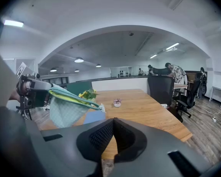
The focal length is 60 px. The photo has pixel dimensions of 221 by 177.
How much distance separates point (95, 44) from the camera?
9.339 feet

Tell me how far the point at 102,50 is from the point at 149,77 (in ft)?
12.248

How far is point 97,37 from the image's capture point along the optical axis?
2338 mm

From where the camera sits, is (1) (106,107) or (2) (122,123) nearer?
(2) (122,123)

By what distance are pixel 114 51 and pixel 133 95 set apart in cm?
413.8

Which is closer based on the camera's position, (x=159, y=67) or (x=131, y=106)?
(x=131, y=106)

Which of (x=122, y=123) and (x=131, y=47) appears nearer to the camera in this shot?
(x=122, y=123)

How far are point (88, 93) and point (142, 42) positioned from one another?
4.388 meters

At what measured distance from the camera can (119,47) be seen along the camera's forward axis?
134.93 inches

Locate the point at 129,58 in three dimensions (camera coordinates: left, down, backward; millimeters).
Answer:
(-1732, -2735, -4773)

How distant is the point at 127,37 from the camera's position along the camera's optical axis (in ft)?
8.065

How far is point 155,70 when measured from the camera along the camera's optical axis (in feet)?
2.795

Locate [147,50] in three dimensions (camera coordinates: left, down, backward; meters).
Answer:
(-2.944, -3.137, -3.680)

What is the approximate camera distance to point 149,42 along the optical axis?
2750mm

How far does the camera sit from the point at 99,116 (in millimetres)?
388

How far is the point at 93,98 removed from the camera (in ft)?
1.885

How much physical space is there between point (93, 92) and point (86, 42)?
3.338 m
